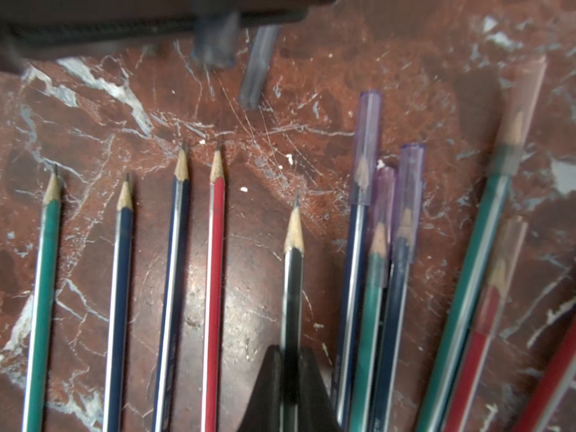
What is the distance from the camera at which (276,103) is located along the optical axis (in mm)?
116

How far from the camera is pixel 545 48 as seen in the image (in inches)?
4.07

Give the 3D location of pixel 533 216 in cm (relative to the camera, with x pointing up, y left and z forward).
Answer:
(0.0, -10.4, 10.3)

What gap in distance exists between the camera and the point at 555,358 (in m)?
0.097

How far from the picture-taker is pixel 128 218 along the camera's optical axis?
11.9cm

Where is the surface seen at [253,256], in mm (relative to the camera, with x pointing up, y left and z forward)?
(-18, 16, 116)

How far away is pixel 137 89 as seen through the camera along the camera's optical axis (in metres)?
0.124

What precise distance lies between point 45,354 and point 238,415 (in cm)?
10.4

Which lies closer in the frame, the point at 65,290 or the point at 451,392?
the point at 451,392

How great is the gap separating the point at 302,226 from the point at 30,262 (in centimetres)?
14.7

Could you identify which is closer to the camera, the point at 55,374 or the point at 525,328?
the point at 525,328

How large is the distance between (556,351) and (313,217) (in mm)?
111

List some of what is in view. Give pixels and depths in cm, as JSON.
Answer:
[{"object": "dark pencil", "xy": [293, 262], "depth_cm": 11.1}]

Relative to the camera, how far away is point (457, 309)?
0.330 ft

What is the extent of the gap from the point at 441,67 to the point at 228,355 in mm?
157

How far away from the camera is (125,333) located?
0.122 metres

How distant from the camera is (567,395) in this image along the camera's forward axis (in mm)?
100
